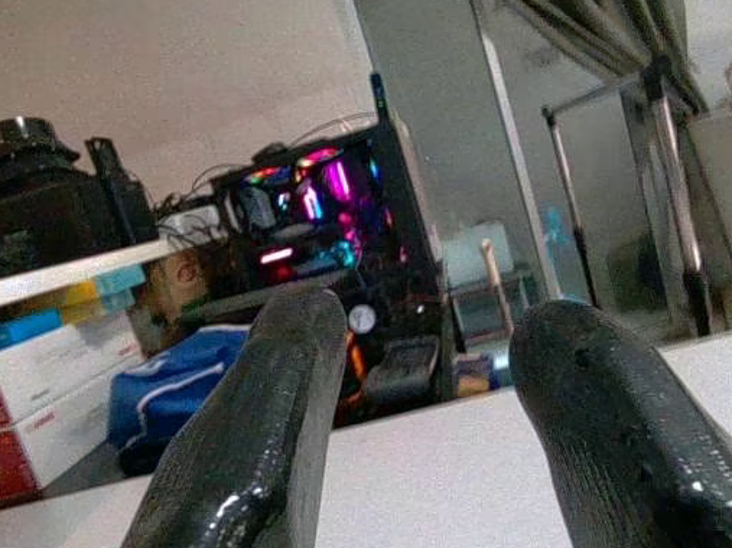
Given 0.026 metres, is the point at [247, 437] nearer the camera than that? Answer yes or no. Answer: no
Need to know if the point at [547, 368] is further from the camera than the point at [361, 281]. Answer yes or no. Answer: no
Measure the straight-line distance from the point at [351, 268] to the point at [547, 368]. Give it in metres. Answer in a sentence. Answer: They're about 1.094 metres apart.
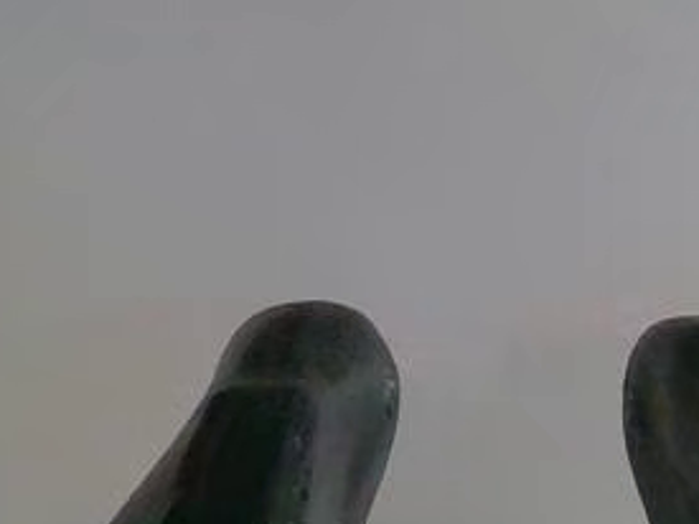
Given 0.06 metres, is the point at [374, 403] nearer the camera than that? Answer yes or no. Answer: no
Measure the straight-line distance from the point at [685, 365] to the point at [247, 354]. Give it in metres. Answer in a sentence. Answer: They're about 0.038 metres apart.
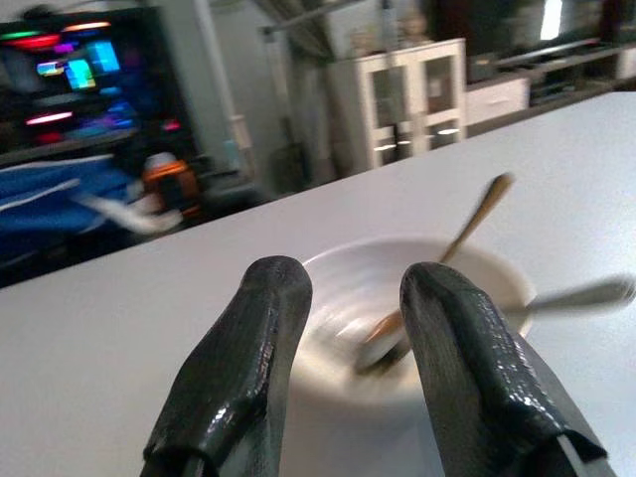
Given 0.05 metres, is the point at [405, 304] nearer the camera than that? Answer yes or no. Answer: no
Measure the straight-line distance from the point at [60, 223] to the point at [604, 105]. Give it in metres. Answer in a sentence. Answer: They're about 1.081 metres apart.
